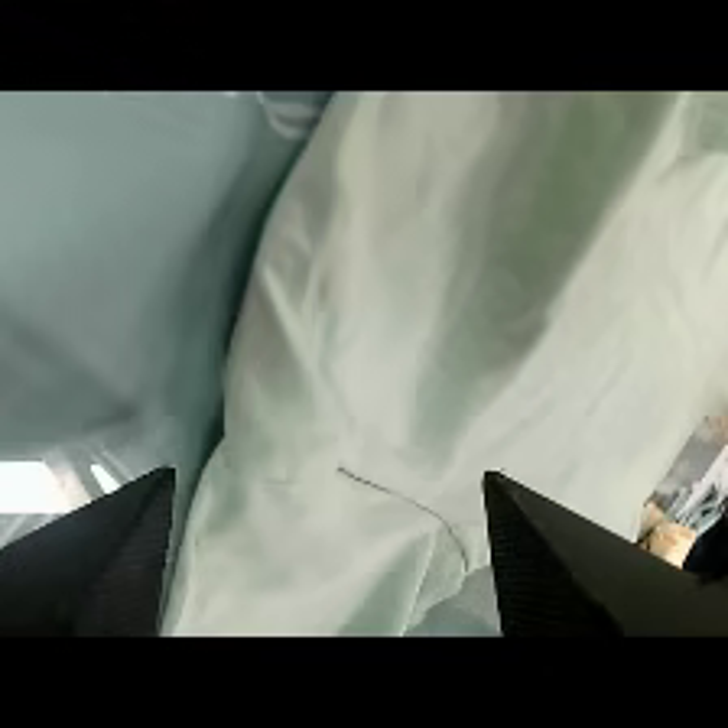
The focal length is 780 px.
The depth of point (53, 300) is 5.7 in.
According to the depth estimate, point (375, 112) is 7.0 in from the camera.
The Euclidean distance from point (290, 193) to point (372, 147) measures 1.0 in.
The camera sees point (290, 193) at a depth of 6.8 in.
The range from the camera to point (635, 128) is 11.0 in.
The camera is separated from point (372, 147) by 7.3 in.
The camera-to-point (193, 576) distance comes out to 8.9 in.
